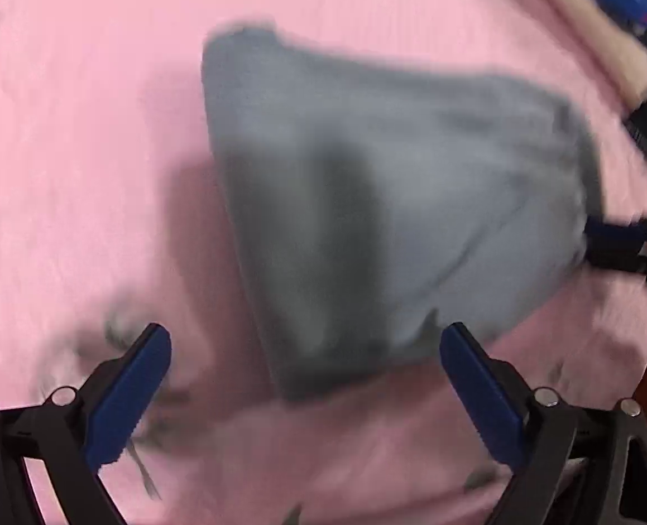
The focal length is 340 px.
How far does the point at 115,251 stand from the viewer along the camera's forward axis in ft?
0.481

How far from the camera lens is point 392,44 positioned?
0.233 m

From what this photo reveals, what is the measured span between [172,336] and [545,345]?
213 millimetres

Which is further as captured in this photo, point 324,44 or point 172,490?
point 324,44

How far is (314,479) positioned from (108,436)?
0.340 ft

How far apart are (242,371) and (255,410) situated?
1.9 centimetres

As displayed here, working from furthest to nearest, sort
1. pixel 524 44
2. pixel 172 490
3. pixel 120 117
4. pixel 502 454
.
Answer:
pixel 524 44 → pixel 120 117 → pixel 172 490 → pixel 502 454

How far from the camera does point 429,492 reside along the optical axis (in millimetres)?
143

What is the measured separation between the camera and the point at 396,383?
15.7cm

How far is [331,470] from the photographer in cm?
13.9

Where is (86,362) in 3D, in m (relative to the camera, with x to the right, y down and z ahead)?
(-0.109, 0.050, 0.129)

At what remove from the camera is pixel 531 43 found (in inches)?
12.58

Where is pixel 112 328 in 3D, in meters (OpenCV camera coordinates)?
(-0.096, 0.033, 0.137)

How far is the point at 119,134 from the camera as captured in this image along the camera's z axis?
0.162m

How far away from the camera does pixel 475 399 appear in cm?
8.8

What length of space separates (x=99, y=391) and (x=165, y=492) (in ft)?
0.297

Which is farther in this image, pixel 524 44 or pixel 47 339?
pixel 524 44

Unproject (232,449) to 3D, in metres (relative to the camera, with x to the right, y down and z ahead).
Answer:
(-0.039, 0.084, 0.134)

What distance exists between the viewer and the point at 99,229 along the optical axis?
0.481ft

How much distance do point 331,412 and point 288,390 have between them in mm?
24

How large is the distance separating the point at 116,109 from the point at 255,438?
0.194 metres

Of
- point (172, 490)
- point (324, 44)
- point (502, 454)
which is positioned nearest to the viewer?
point (502, 454)

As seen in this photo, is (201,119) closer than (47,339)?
No
